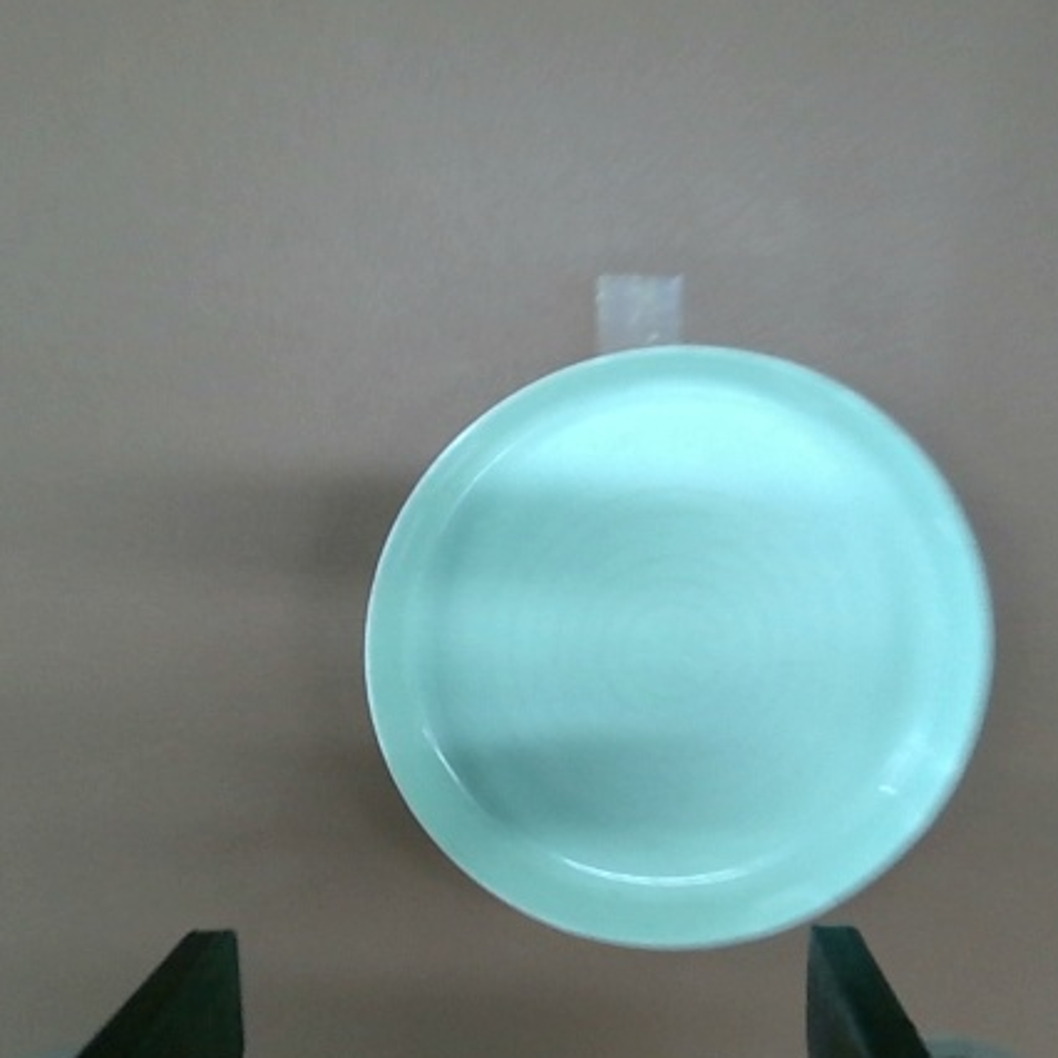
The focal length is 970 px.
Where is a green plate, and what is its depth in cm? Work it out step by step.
Location: (679, 622)
Edges: (377, 722), (981, 571)
Span in pixels = sqrt((981 - 377)**2 + (722 - 571)**2) = 623 px
Actual span ~ 18.7 cm
Distance = focal length * actual span / span in pixels = 970 * 18.7 / 623 = 29.1 cm
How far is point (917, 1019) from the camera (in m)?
0.332
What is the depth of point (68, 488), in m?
0.286
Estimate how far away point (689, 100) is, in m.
0.268
